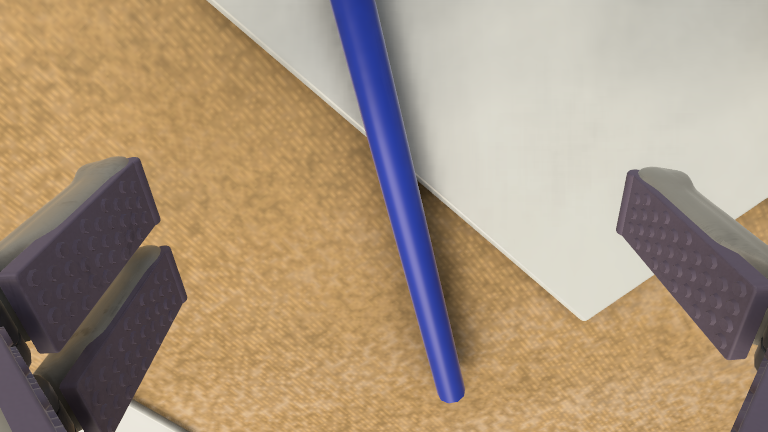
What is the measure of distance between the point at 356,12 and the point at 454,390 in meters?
0.150

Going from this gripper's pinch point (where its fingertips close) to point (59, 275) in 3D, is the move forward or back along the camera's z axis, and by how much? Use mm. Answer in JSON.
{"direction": "back", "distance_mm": 42}

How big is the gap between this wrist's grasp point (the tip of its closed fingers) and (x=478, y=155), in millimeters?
48

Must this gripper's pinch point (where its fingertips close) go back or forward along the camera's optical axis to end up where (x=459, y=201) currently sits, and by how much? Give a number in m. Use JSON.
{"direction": "forward", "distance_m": 0.042}

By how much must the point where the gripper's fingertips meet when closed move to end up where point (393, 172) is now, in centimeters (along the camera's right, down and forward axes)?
(0.1, -1.4, 2.3)

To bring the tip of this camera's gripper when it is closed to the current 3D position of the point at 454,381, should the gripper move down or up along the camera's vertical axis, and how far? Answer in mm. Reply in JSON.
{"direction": "down", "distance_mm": 67}

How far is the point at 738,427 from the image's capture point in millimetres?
67

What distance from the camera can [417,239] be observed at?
0.553 feet

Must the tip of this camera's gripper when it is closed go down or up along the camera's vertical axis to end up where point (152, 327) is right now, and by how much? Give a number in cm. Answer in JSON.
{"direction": "down", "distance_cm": 2.7}

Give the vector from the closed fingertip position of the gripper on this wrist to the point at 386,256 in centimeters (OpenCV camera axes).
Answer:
(-0.1, 1.5, 5.9)

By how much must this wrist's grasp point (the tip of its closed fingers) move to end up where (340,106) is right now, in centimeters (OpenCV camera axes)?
(-1.6, -3.4, 2.4)

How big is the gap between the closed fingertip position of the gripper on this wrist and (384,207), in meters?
0.048

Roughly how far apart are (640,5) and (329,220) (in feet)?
0.389

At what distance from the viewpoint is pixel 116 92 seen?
0.158 metres

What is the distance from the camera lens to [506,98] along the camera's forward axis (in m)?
0.156

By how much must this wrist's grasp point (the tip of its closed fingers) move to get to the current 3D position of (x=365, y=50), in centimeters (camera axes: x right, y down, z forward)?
(-0.7, -4.5, 0.4)

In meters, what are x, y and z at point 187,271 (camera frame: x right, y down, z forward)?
(-0.076, 0.021, 0.193)

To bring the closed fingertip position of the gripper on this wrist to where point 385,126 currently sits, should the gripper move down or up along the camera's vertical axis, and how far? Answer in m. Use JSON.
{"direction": "up", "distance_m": 0.026}

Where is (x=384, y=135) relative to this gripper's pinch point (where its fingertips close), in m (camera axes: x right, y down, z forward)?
(-0.002, -0.024, 0.017)
